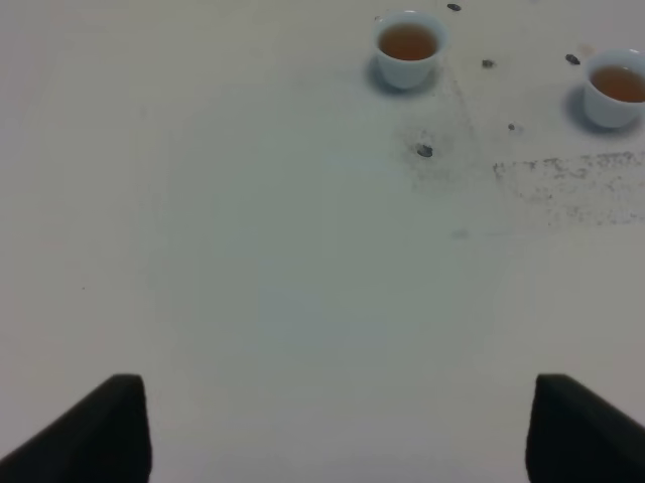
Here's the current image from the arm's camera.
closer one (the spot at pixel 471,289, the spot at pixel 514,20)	The spot at pixel 471,289
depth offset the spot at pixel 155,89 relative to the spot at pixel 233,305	104 mm
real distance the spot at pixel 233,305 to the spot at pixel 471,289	157 mm
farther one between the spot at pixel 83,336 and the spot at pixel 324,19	The spot at pixel 324,19
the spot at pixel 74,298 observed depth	397 mm
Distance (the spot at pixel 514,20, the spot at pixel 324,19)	171 mm
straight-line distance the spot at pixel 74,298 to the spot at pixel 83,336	29 mm
